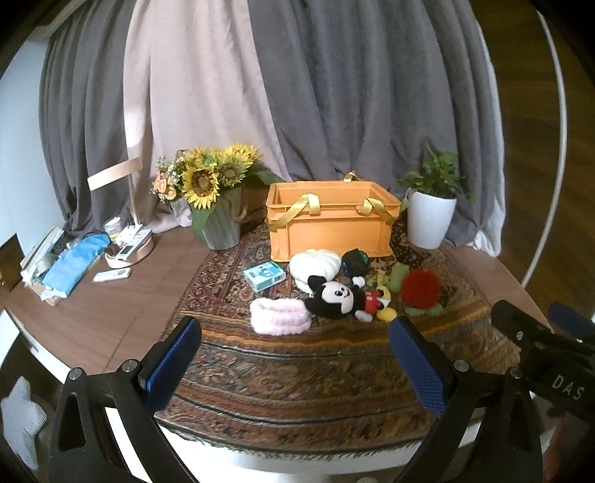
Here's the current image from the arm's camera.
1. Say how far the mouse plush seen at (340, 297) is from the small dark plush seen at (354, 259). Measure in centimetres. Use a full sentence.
As the crow flies, the mouse plush seen at (340, 297) to the small dark plush seen at (354, 259) is 12.0 centimetres.
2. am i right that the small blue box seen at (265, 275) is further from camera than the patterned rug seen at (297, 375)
yes
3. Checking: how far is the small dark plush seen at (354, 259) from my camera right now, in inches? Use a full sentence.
The z-distance from the camera to the small dark plush seen at (354, 259) is 17.6 inches.
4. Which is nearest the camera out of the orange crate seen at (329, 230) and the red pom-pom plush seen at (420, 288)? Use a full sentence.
Between the orange crate seen at (329, 230) and the red pom-pom plush seen at (420, 288), the one that comes first in depth is the red pom-pom plush.
